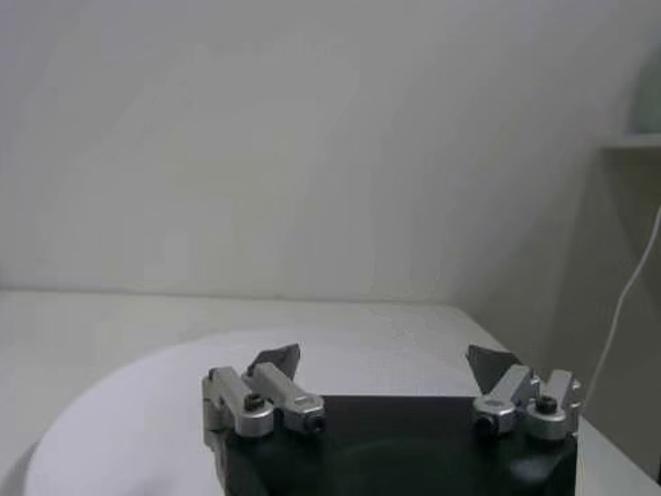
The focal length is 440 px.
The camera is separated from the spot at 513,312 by 0.725 m.
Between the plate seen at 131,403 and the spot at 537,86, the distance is 0.667 m.
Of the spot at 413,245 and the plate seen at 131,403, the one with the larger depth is the spot at 413,245.
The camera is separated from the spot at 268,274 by 0.660 m.
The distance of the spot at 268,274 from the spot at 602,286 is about 0.574 m.
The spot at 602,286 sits 0.736 m from the camera.
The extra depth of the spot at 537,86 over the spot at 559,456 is 0.522 m.
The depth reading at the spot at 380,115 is 0.632 m.
